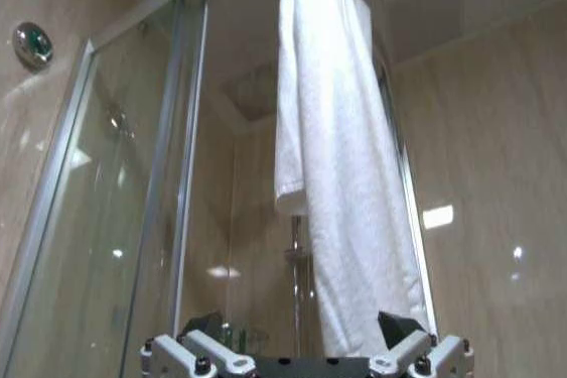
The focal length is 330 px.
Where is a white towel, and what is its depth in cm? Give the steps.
Pixel: (337, 167)
Edge pixels: (275, 171), (394, 149)
Span in pixels = sqrt((394 - 275)^2 + (171 - 149)^2) = 121 px
Real span ≈ 23.5 cm
Depth = focal length * real span / span in pixels = 330 * 23.5 / 121 = 64.1 cm
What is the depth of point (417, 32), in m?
1.42
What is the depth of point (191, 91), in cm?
77.5
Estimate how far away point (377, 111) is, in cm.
66.5
